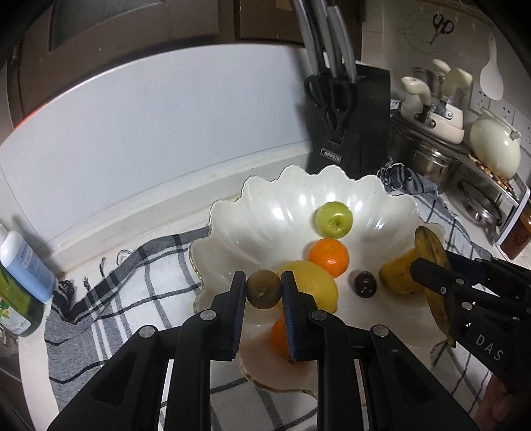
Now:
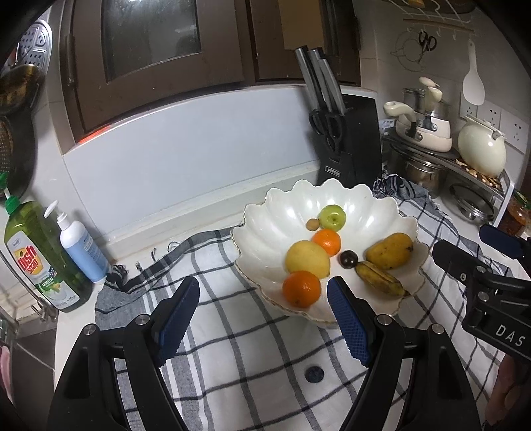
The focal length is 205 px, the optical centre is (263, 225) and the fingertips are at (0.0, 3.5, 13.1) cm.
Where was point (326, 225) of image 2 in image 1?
[327, 232]
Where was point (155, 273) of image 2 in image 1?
[102, 296]
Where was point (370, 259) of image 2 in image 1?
[386, 281]
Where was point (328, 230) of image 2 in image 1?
[331, 240]
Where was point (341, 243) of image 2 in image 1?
[349, 260]
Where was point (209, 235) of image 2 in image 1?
[167, 241]
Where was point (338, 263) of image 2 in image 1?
[352, 292]
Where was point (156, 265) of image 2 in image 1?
[102, 285]
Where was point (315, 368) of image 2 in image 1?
out of view
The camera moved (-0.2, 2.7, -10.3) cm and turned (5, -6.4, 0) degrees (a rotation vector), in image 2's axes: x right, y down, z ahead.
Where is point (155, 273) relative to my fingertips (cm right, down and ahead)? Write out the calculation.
Match in image 1: (102, 296)
Lens distortion: too large to triangulate
Estimated depth ≈ 30.4 cm
Right of the camera ≈ -18.1 cm
Down from the camera ≈ 8.1 cm
From the fingertips = (right, down, depth) − fingertips = (-18.1, 8.1, 30.4) − (0.0, 3.5, 13.1) = (-18.1, 4.6, 17.3) cm
Would closing now pinch that exact spot? no
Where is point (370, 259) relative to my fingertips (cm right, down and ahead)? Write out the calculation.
Match in image 1: (386, 281)
Lens distortion: too large to triangulate
Estimated depth ≈ 27.3 cm
Right of the camera ≈ 16.0 cm
Down from the camera ≈ 5.1 cm
From the fingertips = (right, down, depth) − fingertips = (16.0, 5.1, 27.3) − (0.0, 3.5, 13.1) = (16.0, 1.6, 14.2) cm
Would closing now pinch that exact spot? no
